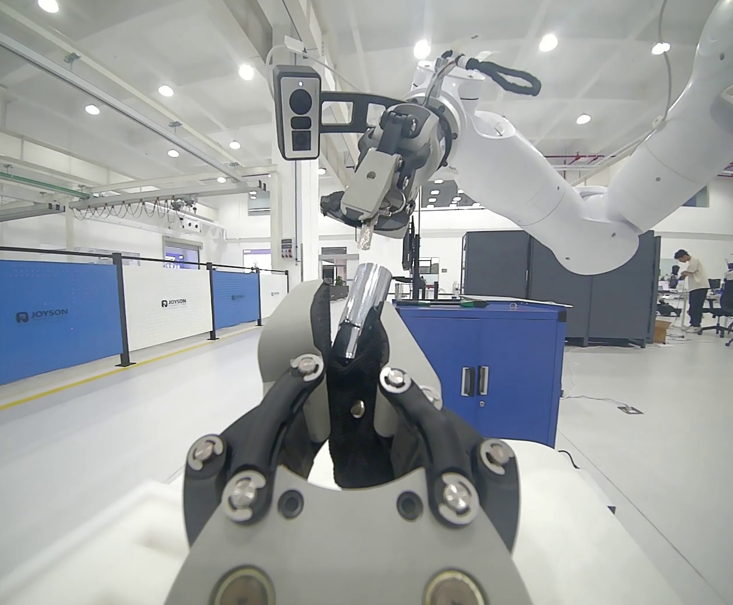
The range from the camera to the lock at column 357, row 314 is 12.3 centimetres.
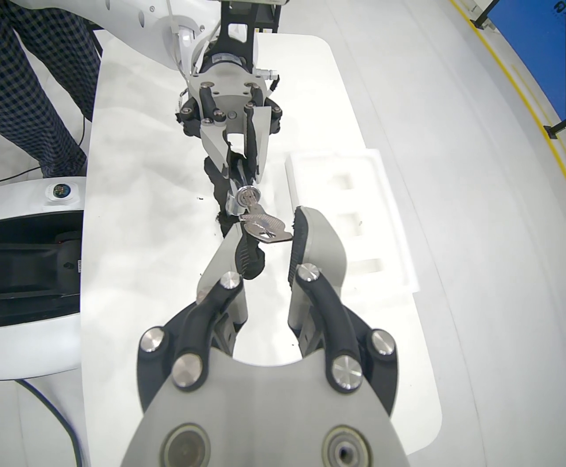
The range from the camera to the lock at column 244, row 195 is 15.6 centimetres.
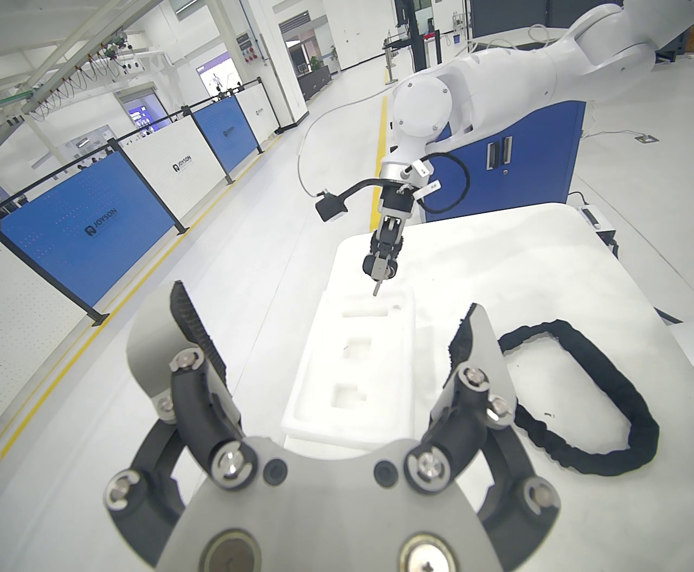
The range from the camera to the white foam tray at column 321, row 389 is 43.5 centimetres.
